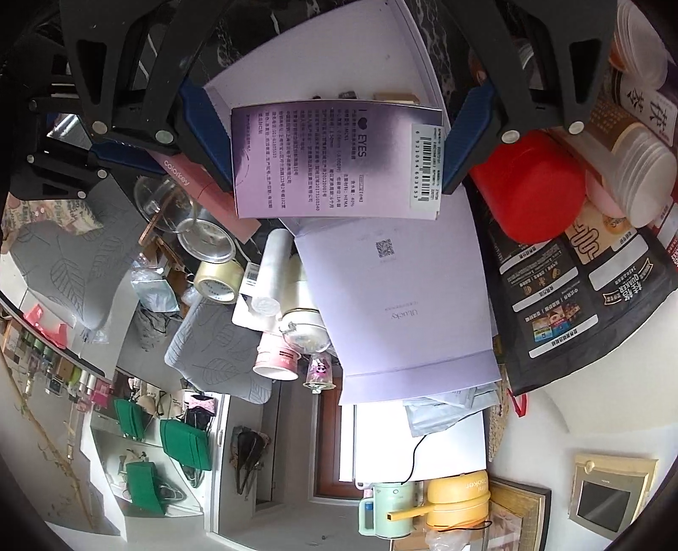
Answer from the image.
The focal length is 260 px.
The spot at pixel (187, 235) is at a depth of 365 millimetres.
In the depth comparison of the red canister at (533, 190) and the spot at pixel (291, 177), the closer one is the spot at pixel (291, 177).
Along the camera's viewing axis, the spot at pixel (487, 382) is 262 millimetres out.
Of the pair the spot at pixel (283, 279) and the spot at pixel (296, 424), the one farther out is the spot at pixel (296, 424).
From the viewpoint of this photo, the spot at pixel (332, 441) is 3096 millimetres away.
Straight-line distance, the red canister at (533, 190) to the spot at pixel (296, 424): 3469 millimetres.
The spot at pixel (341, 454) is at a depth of 741 millimetres.
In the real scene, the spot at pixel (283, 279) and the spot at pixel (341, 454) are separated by 760 millimetres, point to point.
